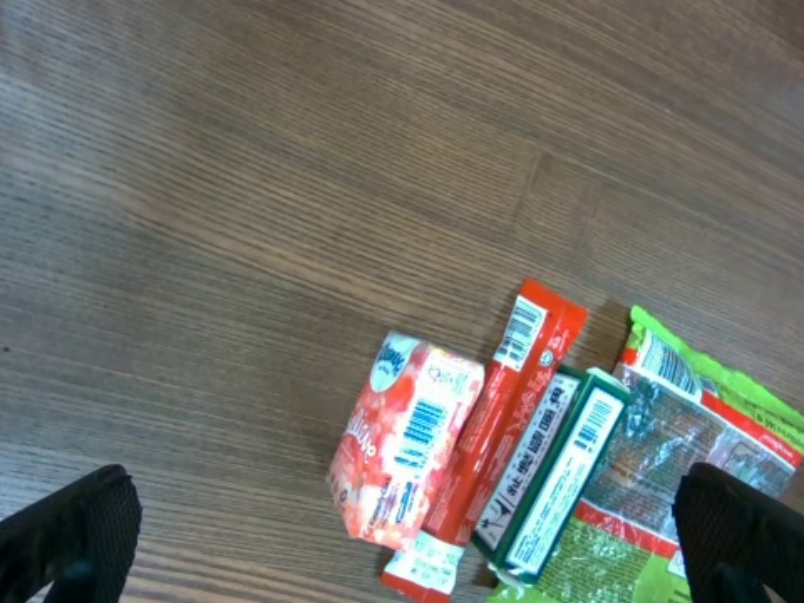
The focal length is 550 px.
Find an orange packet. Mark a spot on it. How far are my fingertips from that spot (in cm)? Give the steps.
Where the fingertips would meet: pixel (404, 495), depth ≈ 9.5 cm
Orange packet: pixel (426, 382), depth ≈ 19.2 cm
Forward = object depth - fingertip depth = 19.2 - 9.5 = 9.7 cm
Right of the fingertips ≈ 0.7 cm
Down from the fingertips ≈ -0.6 cm
Distance = √(forward² + right² + down²) = √(9.7² + 0.7² + (-0.6)²) = 9.7 cm
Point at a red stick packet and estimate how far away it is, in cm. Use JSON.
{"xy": [548, 319], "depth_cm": 25.4}
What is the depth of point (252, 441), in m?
0.228
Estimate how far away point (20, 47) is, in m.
0.198
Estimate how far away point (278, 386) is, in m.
0.230
